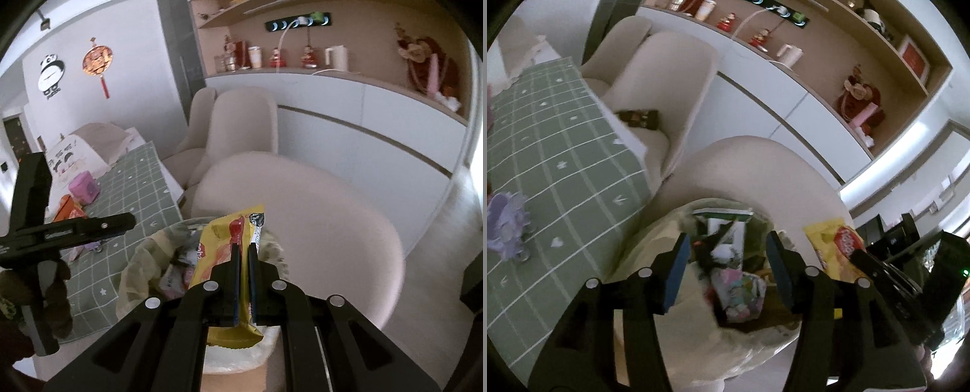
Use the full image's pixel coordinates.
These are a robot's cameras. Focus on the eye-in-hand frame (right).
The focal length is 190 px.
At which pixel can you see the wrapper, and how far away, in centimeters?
[834, 245], 17.3 centimeters

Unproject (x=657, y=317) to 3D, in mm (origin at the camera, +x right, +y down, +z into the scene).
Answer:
(-61, 110, 127)

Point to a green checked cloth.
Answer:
(554, 157)

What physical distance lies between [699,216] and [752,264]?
0.13 m

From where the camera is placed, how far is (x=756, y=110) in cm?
79.2

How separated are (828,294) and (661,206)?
25.0 cm

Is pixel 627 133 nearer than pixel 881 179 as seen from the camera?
Yes

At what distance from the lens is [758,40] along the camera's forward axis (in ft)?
2.47

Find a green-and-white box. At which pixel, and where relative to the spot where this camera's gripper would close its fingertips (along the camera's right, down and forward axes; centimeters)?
(725, 220), offset (0.0, 0.2, 11.4)

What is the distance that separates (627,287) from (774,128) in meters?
0.85

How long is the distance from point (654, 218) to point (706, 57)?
0.69 metres

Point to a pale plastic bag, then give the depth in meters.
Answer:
(656, 241), 0.167 meters

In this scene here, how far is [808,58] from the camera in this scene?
2.449 ft

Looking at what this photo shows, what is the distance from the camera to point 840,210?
0.29m

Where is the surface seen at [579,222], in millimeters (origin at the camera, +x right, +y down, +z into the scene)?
(-167, 34, 159)

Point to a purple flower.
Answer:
(505, 223)

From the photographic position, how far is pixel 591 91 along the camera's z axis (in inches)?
10.71

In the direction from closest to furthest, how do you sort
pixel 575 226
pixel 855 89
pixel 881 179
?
pixel 575 226
pixel 855 89
pixel 881 179

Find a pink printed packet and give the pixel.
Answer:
[744,297]

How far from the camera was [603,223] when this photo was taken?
178mm

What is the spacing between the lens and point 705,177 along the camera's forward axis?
0.26 m

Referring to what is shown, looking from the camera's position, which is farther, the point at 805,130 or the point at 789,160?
the point at 805,130

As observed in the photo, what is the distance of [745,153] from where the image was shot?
10.03 inches
